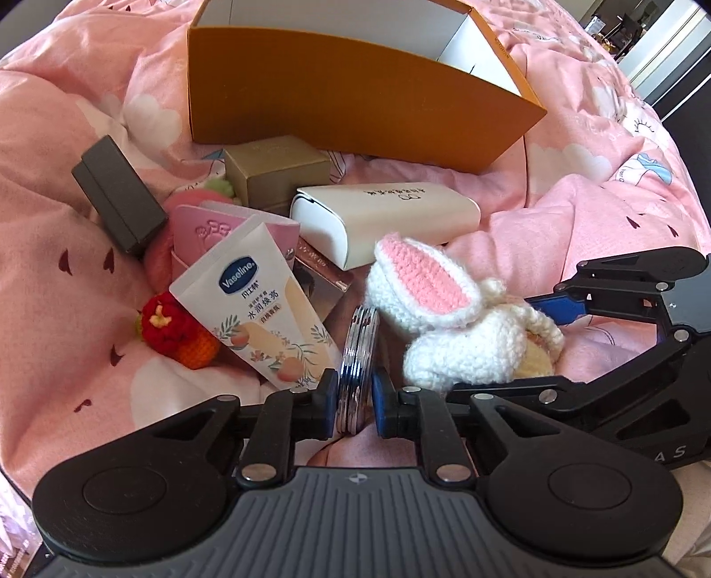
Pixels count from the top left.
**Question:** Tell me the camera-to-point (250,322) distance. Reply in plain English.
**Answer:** The range from the camera to point (250,322) is 16.3 cm.

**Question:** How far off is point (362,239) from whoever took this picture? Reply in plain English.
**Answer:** In camera coordinates, point (362,239) has a depth of 18.6 cm.

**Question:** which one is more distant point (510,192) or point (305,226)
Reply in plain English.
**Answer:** In this photo, of point (510,192) and point (305,226), the more distant one is point (510,192).

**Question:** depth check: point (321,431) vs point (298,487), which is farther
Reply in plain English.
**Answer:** Of point (321,431) and point (298,487), the camera is farther from point (321,431).

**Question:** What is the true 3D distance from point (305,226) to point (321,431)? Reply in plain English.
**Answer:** Going straight from point (305,226) to point (321,431) covers 13.4 cm.

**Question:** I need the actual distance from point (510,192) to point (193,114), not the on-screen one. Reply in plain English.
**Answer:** Taking depth into account, point (510,192) and point (193,114) are 31.7 cm apart.

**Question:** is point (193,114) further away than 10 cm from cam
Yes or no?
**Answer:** yes

